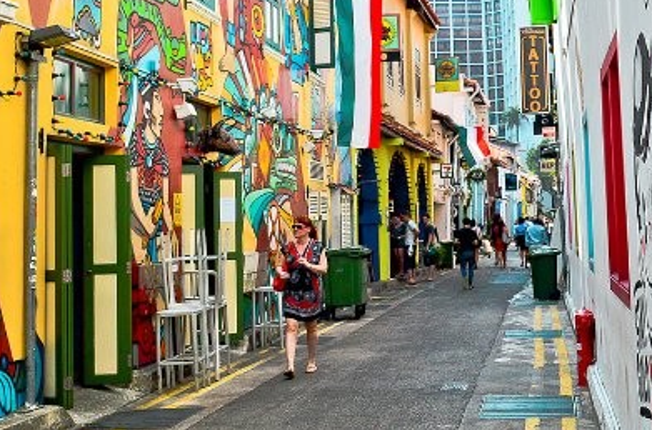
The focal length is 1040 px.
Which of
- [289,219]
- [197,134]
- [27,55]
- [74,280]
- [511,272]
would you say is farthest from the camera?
[511,272]

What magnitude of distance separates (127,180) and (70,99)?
1.00 m

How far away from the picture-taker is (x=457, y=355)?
12998mm

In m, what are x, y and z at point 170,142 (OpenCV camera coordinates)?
(-1.84, -0.88, 12.70)

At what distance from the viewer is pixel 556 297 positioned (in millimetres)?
20186

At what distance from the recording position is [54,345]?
32.8 ft

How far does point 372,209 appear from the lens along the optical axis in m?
26.6

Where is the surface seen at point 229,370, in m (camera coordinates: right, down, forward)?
(-1.13, 1.83, 12.79)

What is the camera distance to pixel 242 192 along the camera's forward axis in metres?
14.9

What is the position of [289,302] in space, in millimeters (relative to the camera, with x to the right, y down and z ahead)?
(-402, 983, 12107)

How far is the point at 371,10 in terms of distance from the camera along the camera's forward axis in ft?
67.9

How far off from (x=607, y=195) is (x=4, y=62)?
17.0 ft

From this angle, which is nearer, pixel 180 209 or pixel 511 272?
pixel 180 209

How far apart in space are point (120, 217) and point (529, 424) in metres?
4.63

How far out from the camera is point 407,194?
3242 cm

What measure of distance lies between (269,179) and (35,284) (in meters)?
7.78

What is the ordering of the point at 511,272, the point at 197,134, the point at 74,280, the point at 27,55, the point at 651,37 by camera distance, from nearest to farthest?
the point at 651,37, the point at 27,55, the point at 74,280, the point at 197,134, the point at 511,272

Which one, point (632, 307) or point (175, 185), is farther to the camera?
point (175, 185)

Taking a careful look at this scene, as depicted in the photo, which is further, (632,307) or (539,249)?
(539,249)

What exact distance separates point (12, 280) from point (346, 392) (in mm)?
3375

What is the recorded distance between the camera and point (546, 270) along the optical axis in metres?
19.6

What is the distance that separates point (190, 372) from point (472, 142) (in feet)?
121

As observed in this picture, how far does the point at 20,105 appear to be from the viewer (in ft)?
30.9
